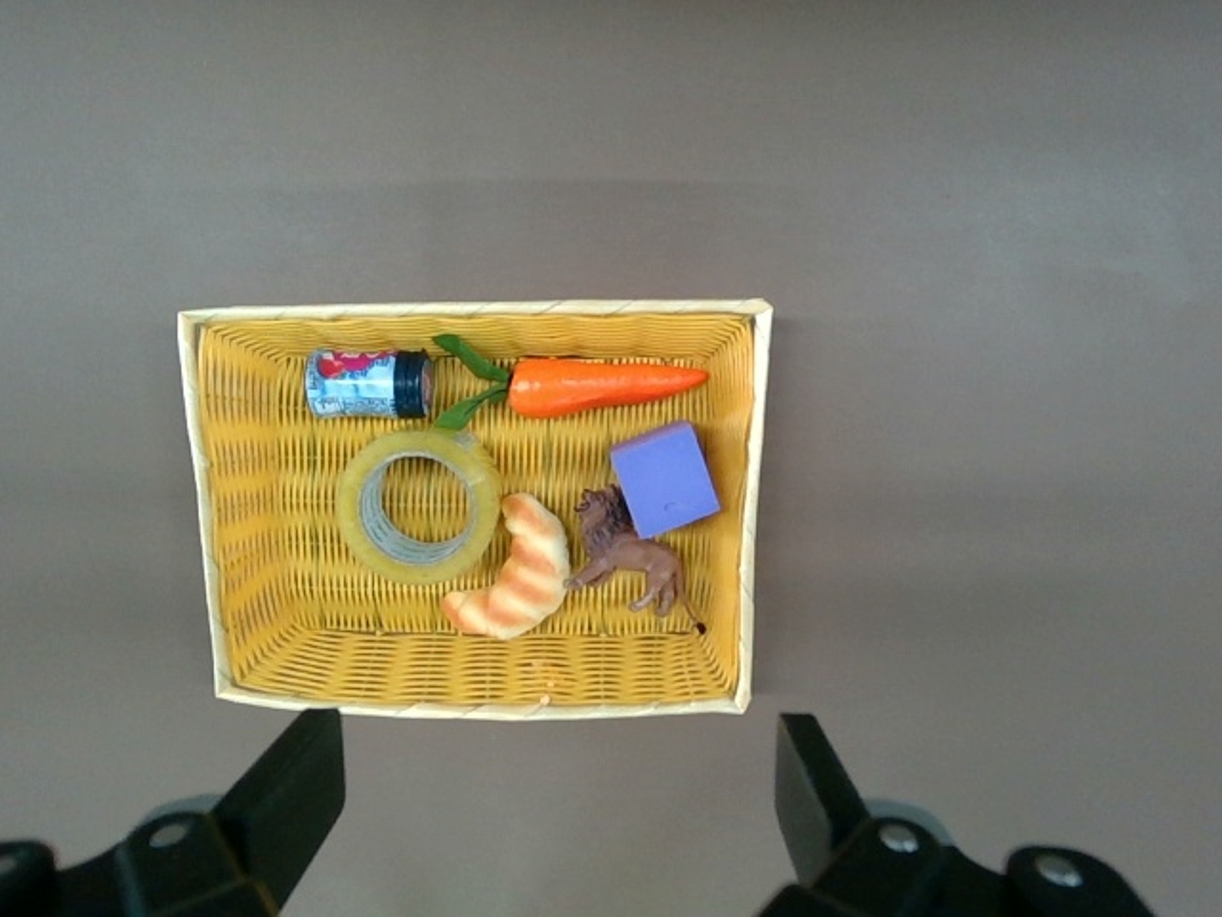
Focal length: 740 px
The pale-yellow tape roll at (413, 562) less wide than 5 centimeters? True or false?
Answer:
false
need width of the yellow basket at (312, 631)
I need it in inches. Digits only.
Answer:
15.0
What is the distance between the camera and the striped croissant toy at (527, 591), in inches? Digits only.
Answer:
21.2
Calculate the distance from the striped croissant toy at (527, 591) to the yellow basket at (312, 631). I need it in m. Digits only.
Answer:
0.186
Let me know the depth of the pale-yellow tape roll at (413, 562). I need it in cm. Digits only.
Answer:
52.5
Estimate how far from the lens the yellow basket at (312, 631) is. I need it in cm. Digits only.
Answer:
58.1
